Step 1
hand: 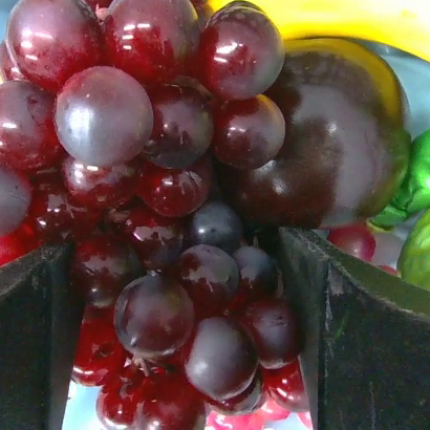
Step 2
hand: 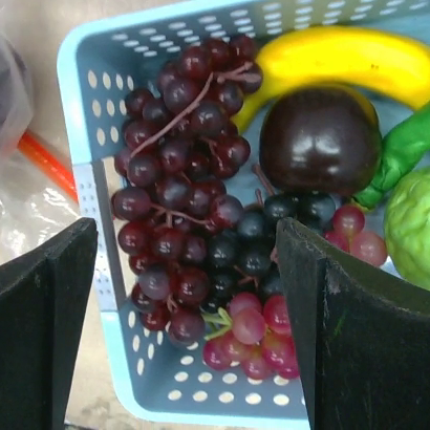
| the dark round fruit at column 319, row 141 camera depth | 20 centimetres |
